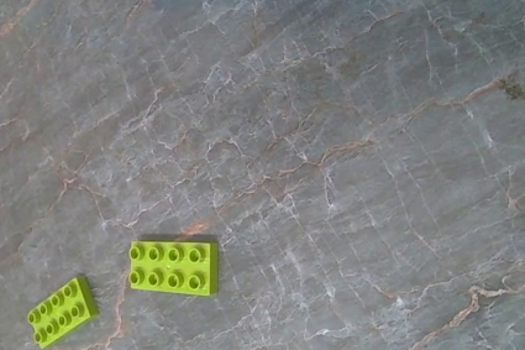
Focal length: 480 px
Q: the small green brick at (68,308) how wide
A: 3.0 cm
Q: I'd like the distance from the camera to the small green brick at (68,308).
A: Roughly 35.7 cm from the viewpoint.
